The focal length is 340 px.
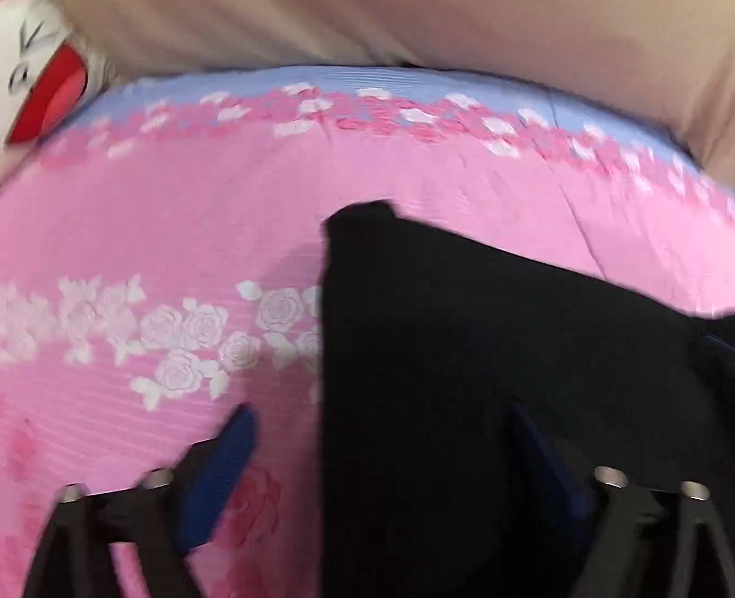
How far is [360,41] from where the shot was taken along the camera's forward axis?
1.171 feet

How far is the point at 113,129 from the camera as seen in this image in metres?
0.303

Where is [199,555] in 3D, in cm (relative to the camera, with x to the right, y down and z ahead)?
(-6.5, 9.6, 9.1)

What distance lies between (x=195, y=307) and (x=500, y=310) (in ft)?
0.481

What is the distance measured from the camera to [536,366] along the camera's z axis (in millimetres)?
130

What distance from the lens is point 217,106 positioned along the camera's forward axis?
31.2cm

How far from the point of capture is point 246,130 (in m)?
0.273

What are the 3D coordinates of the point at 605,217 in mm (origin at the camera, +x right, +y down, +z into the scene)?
(192, -70, 224)

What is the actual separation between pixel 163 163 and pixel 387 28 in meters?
0.309

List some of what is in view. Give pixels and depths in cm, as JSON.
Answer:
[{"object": "black pants", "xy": [489, 387], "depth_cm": 12.2}]

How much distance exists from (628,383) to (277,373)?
166 millimetres

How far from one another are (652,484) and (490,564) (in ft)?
0.290

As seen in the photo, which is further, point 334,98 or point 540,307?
point 334,98

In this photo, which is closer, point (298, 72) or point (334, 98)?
point (334, 98)

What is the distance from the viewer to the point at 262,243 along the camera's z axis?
0.185 meters

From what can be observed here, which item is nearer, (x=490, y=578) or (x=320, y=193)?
(x=490, y=578)

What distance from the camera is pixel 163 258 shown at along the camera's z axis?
0.580ft

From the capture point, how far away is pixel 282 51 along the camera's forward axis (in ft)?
1.209
